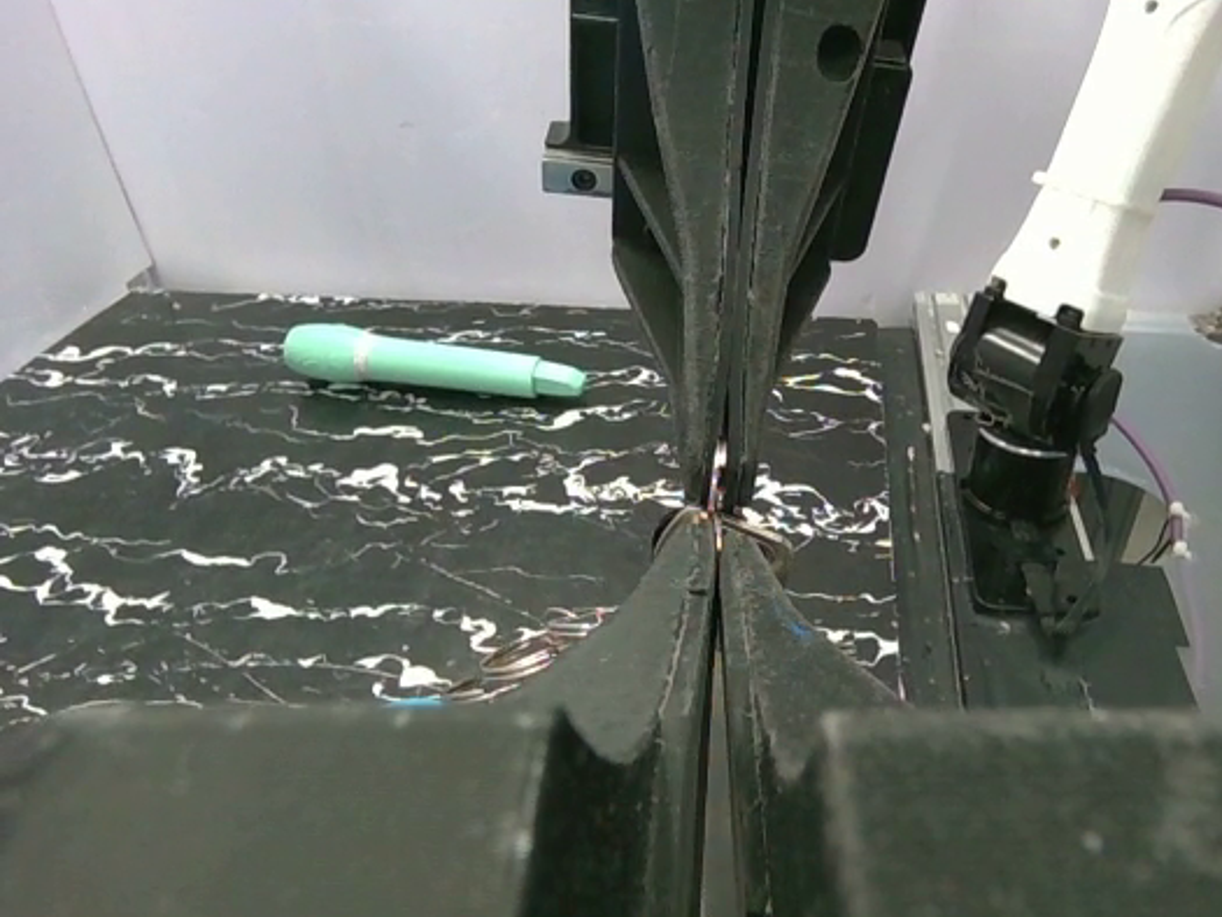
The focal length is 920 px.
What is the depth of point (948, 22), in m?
0.70
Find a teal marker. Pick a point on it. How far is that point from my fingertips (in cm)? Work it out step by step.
Where the fingertips would meet: pixel (716, 549), depth ≈ 14.9 cm
Teal marker: pixel (343, 354), depth ≈ 69.7 cm
Forward = object depth - fingertip depth = 69.7 - 14.9 = 54.8 cm
Right of the fingertips ≈ -29.3 cm
Down from the fingertips ≈ -8.2 cm
Distance = √(forward² + right² + down²) = √(54.8² + (-29.3)² + (-8.2)²) = 62.7 cm
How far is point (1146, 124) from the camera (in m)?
0.45
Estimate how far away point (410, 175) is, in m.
0.81
